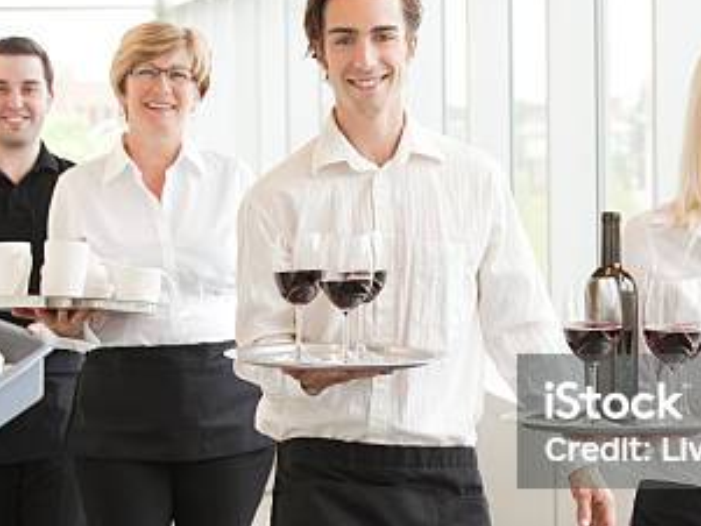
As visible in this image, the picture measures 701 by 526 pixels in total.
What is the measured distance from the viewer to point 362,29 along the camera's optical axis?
3.59 meters

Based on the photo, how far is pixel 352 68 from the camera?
3610 mm

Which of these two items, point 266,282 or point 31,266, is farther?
point 31,266

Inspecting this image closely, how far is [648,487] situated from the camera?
3349 mm

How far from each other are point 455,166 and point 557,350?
0.38 metres

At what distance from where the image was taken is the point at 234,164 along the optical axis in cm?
493

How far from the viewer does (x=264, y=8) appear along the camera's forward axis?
45.5 feet

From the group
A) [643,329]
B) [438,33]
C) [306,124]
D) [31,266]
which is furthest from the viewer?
[306,124]

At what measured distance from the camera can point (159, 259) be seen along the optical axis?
4838mm

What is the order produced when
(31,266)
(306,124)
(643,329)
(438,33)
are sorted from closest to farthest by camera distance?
(643,329), (31,266), (438,33), (306,124)

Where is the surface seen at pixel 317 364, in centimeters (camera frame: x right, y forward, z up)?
(-5, 339, -17)

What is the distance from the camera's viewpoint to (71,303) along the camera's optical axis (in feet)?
15.2

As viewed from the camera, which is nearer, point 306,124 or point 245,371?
point 245,371

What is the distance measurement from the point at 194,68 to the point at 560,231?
296 centimetres

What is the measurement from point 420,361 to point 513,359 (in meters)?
0.29

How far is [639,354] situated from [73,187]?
6.01ft

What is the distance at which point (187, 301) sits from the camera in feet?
15.7

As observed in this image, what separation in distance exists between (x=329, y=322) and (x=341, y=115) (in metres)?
0.37

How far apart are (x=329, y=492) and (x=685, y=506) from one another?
2.09 feet

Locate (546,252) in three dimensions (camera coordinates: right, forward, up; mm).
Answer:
(743, 7793, 40)

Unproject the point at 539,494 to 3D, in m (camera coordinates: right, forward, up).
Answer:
(0.66, 7.21, -0.81)

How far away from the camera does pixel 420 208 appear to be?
12.0 feet

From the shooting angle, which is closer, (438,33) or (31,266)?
(31,266)
